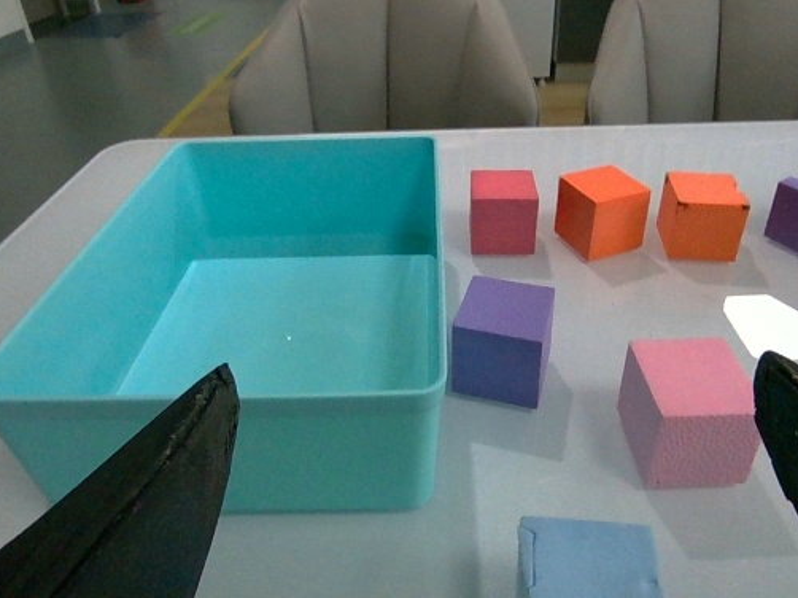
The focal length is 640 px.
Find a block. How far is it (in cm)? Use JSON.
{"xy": [684, 390], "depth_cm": 34.8}
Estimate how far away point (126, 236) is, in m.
0.468
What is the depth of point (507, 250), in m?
0.581
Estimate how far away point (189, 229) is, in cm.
58.1
